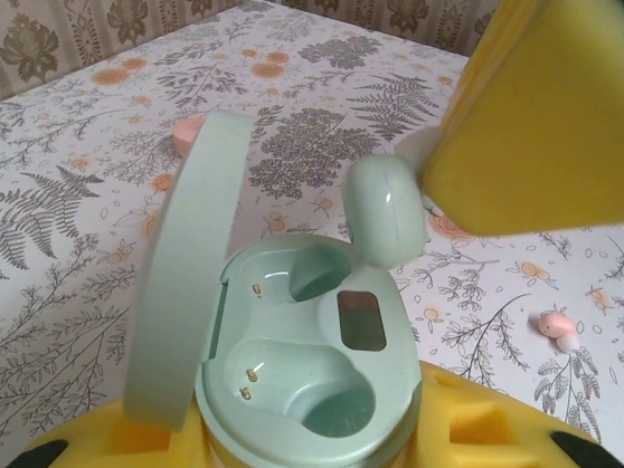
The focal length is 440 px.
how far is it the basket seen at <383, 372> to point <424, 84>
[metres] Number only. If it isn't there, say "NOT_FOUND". NOT_FOUND
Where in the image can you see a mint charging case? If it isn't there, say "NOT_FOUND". <306, 395>
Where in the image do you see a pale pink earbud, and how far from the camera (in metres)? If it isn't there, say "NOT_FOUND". <555, 325>, 0.277m
